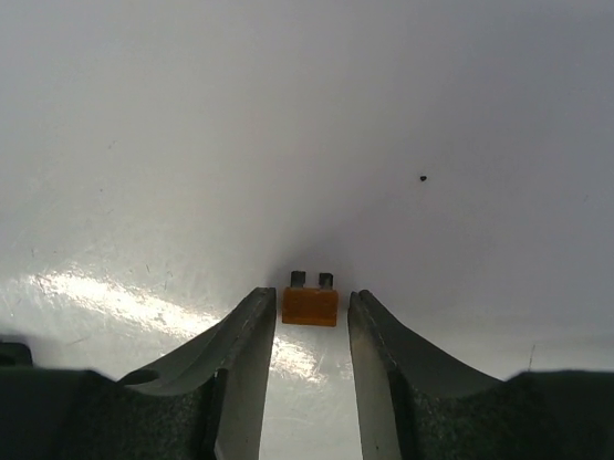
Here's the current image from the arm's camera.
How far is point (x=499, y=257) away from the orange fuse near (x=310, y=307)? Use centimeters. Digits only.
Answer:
6.6
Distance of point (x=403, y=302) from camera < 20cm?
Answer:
Yes.
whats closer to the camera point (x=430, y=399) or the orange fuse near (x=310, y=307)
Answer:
point (x=430, y=399)
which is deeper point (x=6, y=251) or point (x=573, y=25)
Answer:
point (x=6, y=251)
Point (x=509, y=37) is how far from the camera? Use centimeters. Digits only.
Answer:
12.7
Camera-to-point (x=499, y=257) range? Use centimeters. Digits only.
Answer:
14.3
